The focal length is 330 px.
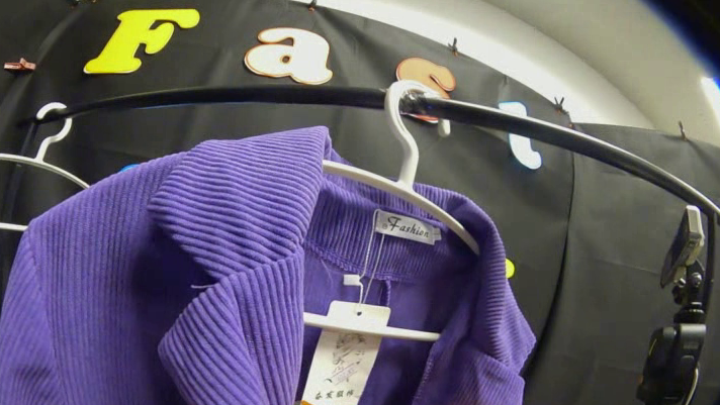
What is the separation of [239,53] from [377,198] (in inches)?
32.76

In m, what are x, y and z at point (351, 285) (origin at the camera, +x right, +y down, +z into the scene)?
(-0.004, 0.057, 0.194)

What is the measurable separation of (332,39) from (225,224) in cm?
100.3

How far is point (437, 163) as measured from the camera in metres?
0.821

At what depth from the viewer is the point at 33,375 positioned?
0.061 meters

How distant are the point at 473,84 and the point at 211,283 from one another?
1.139 m

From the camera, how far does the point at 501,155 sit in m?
0.891

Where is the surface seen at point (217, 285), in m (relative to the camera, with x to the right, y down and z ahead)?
(-0.046, 0.031, 0.095)

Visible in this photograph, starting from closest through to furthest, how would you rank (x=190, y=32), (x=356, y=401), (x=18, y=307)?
(x=18, y=307) → (x=356, y=401) → (x=190, y=32)

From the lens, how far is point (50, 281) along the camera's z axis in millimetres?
85

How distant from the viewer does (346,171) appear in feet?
0.572

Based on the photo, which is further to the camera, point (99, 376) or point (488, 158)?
point (488, 158)

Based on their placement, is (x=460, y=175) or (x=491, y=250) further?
(x=460, y=175)

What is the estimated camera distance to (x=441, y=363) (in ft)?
0.658

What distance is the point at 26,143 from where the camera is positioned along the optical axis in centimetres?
25.6

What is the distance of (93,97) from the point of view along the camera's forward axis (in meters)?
0.619

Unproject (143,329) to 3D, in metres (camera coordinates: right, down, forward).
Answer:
(-0.092, 0.061, 0.106)

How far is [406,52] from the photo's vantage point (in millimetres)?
986

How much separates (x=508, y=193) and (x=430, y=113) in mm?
745

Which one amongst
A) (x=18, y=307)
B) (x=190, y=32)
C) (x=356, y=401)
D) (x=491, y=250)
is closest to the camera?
(x=18, y=307)

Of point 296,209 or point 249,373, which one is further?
point 296,209

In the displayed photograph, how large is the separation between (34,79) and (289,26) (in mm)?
863

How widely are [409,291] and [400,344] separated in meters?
0.043
